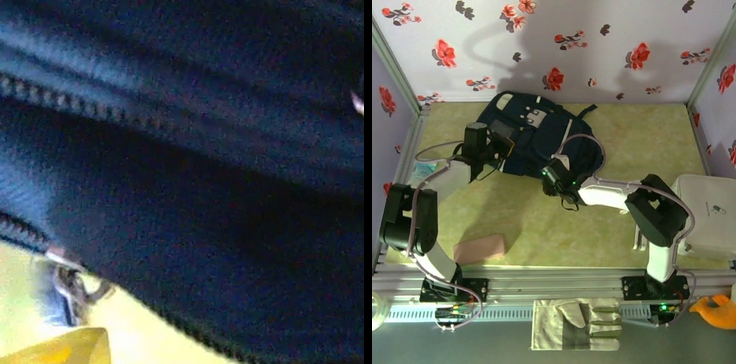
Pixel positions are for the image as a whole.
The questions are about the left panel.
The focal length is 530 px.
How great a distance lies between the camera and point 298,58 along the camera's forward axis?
0.070m

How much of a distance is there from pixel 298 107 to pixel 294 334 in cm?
3.0

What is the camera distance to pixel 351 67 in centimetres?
7.1

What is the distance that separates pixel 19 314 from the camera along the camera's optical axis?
14.7cm

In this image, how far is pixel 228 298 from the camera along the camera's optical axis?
0.247 ft

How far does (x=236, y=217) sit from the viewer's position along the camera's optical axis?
8.1 centimetres

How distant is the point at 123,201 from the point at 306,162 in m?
0.028

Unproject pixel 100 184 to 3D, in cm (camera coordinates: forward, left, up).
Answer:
(7.9, 1.2, 0.0)

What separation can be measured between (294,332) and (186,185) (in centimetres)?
2.6

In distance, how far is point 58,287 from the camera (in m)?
0.145

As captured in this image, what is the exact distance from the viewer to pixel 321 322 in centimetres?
7.0

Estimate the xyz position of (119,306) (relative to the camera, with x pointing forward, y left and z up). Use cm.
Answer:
(14.2, 1.7, -3.3)

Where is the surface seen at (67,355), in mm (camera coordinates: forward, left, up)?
(81, 17, -26)

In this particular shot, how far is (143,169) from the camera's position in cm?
8.0

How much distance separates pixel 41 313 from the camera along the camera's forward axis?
14.6cm
